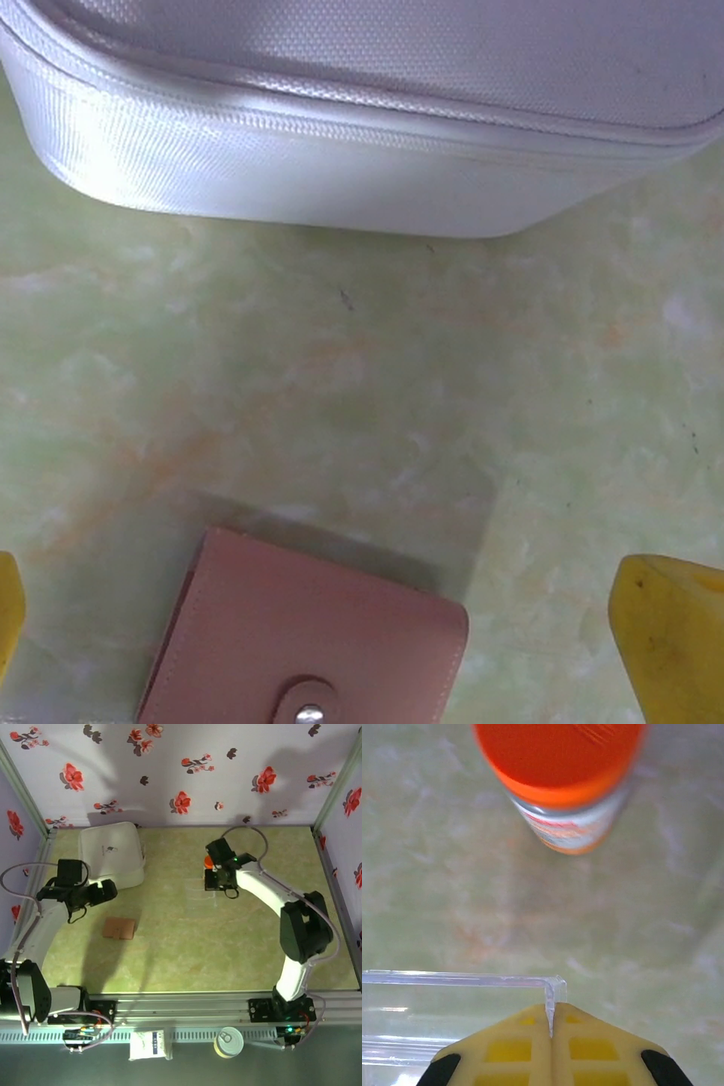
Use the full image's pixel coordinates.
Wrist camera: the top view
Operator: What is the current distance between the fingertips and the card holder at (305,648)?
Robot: Something like 129 millimetres.
